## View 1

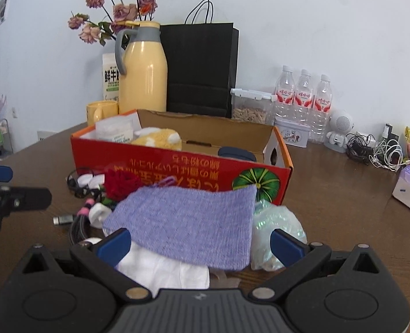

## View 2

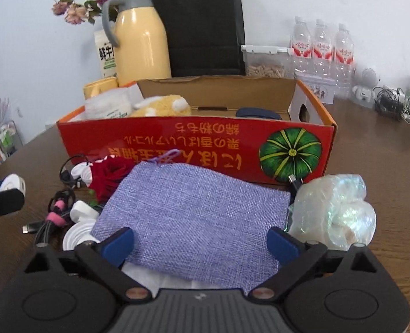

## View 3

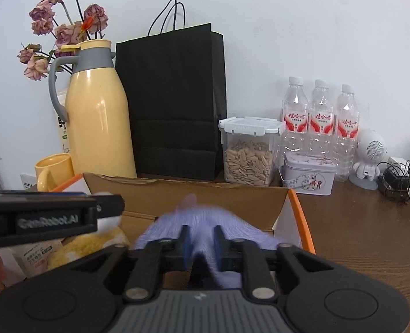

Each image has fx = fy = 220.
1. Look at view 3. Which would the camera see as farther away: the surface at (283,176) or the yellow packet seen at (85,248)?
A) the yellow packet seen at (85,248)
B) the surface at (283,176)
B
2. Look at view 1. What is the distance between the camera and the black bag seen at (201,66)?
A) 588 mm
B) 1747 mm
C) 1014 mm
A
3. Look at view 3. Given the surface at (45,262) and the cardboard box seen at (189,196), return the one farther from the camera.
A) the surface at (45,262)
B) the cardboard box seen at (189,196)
B
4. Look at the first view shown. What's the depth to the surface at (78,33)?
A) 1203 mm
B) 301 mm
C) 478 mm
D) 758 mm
D
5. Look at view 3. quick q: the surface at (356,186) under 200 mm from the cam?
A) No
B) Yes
A
